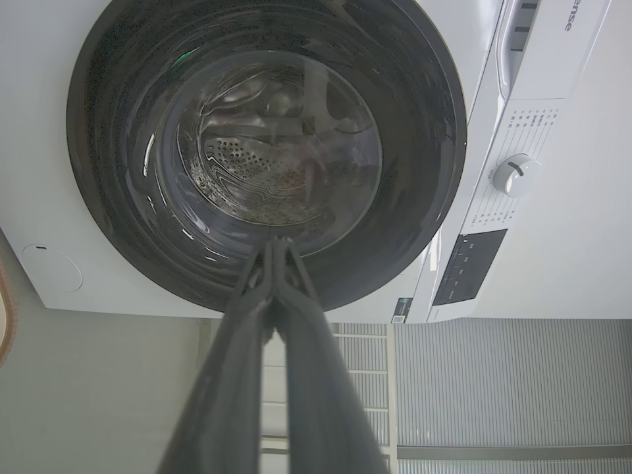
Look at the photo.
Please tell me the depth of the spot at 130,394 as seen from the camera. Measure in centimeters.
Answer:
98
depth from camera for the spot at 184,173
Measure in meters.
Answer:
0.48
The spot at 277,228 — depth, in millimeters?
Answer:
538
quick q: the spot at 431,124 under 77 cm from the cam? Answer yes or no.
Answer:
yes
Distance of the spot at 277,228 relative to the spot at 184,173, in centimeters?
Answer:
17
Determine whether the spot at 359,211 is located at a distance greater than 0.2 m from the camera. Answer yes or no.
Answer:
yes
